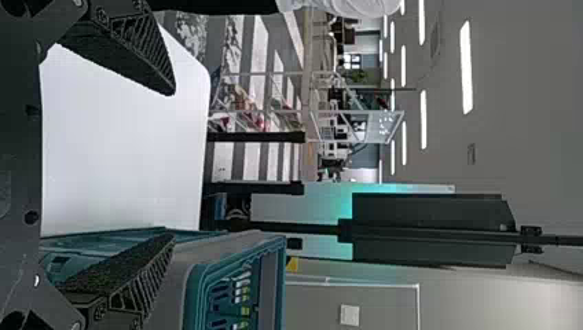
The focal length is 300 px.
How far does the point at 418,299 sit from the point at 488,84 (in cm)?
288.1

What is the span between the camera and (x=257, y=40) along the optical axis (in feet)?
11.315

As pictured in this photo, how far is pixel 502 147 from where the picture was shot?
306.3 centimetres

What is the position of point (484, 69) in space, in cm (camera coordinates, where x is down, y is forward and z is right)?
(-115.9, 361.9, 236.8)

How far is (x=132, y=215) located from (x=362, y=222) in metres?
1.092

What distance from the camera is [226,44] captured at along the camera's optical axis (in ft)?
8.817

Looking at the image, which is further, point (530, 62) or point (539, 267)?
point (530, 62)

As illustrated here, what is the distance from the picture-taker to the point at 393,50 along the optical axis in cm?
658.6

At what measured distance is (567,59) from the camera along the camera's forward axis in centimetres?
236.3

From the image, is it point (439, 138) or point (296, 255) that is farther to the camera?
point (439, 138)

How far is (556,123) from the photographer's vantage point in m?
2.387

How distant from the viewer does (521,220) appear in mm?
2661

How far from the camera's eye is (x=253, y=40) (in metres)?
3.323

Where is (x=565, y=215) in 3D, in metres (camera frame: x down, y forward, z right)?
(0.382, 2.190, 2.036)

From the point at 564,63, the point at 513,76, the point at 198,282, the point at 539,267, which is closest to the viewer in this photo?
the point at 198,282

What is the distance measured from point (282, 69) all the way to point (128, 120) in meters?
4.259

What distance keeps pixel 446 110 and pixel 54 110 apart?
5.093 m

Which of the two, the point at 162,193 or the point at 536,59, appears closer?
the point at 162,193

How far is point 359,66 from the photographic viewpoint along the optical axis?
6.180m

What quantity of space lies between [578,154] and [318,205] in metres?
1.933

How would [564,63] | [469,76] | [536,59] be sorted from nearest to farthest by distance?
[564,63]
[536,59]
[469,76]

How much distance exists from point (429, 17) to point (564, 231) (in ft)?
16.613

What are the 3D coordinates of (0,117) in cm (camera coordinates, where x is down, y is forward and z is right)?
(-1.2, 7.9, -7.7)
